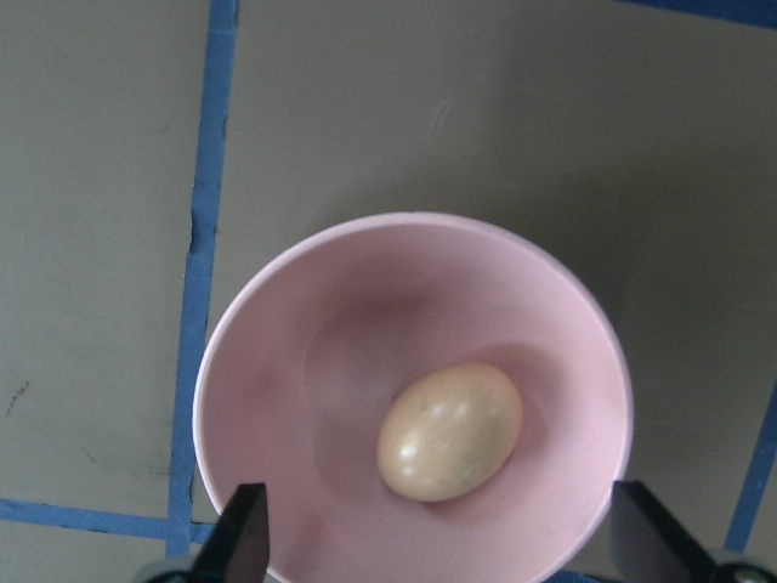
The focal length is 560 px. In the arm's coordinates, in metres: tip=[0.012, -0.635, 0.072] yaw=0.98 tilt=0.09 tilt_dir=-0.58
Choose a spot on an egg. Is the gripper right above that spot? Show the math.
Egg: at (452, 428)
Where the gripper would land: (427, 439)
Gap right in the image: about 0.009 m
Gap up in the image: about 0.004 m
Image right, in the arm's axes = (cos(yaw), sin(yaw)) = (cos(0.98), sin(0.98)) = (0.557, 0.830)
Image up, in the arm's axes = (-sin(yaw), cos(yaw)) = (-0.830, 0.557)
Move = gap right * image right + gap up * image up = 0.009 * (0.557, 0.830) + 0.004 * (-0.830, 0.557) = (0.002, 0.010) m
New position = tip + move = (0.012, -0.635) + (0.002, 0.010) = (0.014, -0.625) m
Length of the move = sqrt(0.002^2 + 0.010^2) = 0.010 m
Lined up (within 0.02 m)? 0.010 < 0.02, so yes
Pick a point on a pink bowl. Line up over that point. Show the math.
Pink bowl: at (381, 300)
Where the gripper would land: (427, 439)
Gap right in the image: about -0.016 m
Gap up in the image: about 0.045 m
Image right, in the arm's axes = (cos(yaw), sin(yaw)) = (cos(0.98), sin(0.98)) = (0.557, 0.830)
Image up, in the arm's axes = (-sin(yaw), cos(yaw)) = (-0.830, 0.557)
Move = gap right * image right + gap up * image up = -0.016 * (0.557, 0.830) + 0.045 * (-0.830, 0.557) = (-0.046, 0.012) m
New position = tip + move = (0.012, -0.635) + (-0.046, 0.012) = (-0.034, -0.623) m
Length of the move = sqrt((-0.046)^2 + 0.012^2) = 0.048 m
Lined up already (within 0.02 m)? 0.048 >= 0.02, so no
